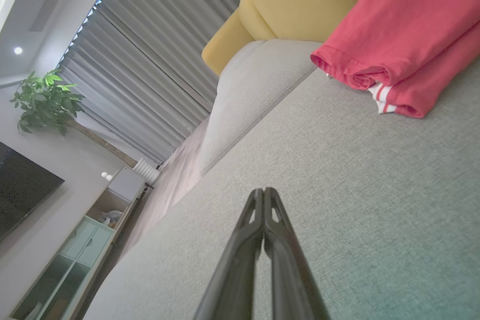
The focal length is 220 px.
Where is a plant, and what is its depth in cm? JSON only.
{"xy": [43, 102], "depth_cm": 254.4}
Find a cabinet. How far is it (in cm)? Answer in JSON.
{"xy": [79, 240], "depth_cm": 193.7}
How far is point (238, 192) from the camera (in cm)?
28.5
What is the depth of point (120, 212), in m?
2.626
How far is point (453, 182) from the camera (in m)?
0.127
